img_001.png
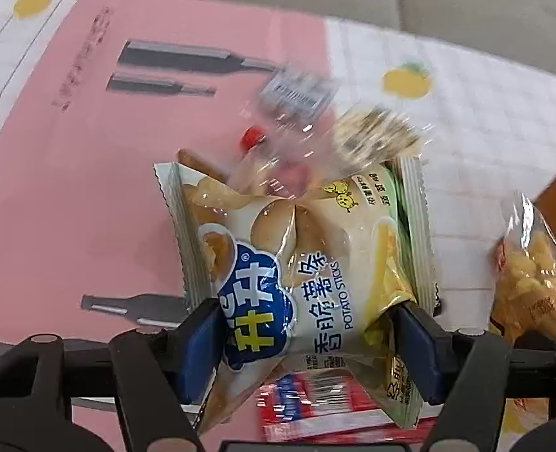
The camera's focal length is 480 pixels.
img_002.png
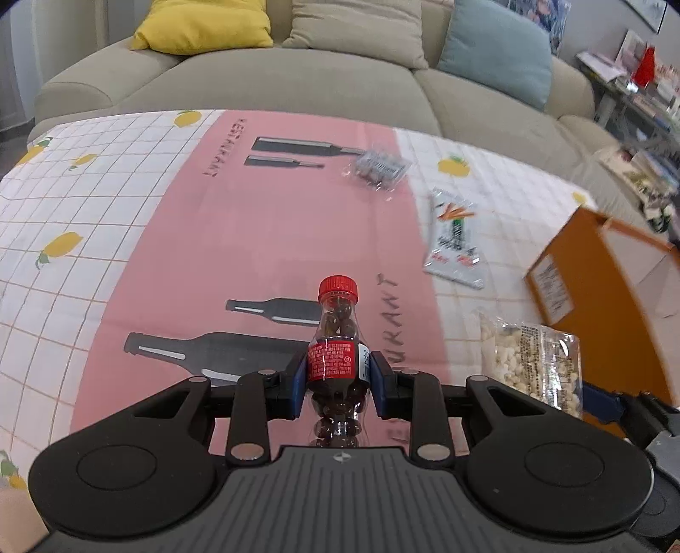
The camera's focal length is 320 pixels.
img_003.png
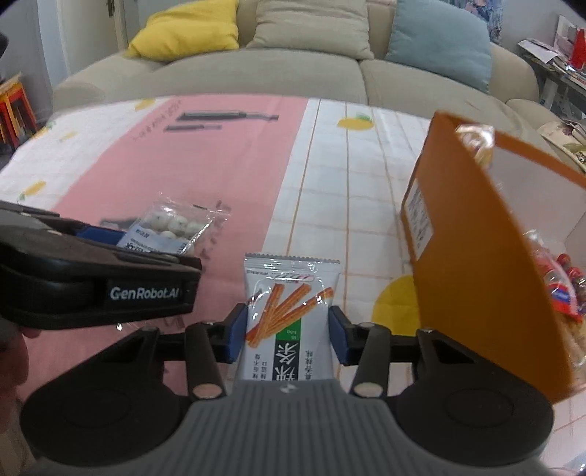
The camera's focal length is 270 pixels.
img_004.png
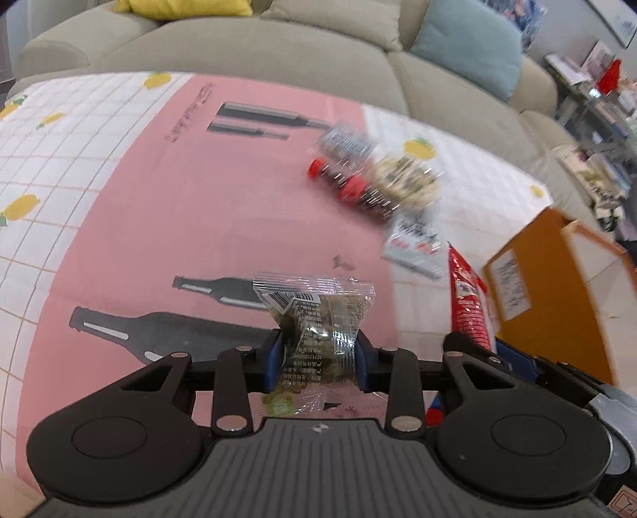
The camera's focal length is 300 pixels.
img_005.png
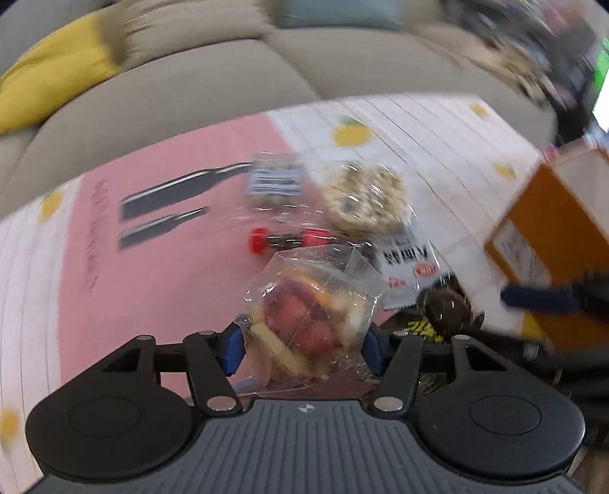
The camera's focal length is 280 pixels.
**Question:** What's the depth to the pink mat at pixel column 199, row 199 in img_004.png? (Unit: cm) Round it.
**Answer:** 25

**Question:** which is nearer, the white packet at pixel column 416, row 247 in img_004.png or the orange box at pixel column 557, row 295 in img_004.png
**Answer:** orange box

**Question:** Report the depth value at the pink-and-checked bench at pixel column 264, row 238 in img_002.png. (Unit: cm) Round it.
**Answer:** 29

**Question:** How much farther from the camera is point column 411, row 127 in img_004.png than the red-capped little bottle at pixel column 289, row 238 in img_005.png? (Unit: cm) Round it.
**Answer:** 23

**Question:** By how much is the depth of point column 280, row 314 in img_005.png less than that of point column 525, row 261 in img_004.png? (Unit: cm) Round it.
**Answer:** 11

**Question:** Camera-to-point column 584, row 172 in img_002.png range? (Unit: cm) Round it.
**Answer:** 61

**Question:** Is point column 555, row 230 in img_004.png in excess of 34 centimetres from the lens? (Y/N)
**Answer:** N

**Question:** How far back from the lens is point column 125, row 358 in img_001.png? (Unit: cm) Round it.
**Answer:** 9

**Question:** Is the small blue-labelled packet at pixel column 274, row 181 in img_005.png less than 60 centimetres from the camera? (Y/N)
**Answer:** Y

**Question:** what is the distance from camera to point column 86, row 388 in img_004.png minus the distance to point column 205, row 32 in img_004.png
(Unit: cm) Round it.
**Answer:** -36

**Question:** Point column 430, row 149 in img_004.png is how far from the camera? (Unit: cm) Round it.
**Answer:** 43

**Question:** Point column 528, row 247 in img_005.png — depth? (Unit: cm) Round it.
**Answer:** 19

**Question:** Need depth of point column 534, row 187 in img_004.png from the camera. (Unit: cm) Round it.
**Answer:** 51

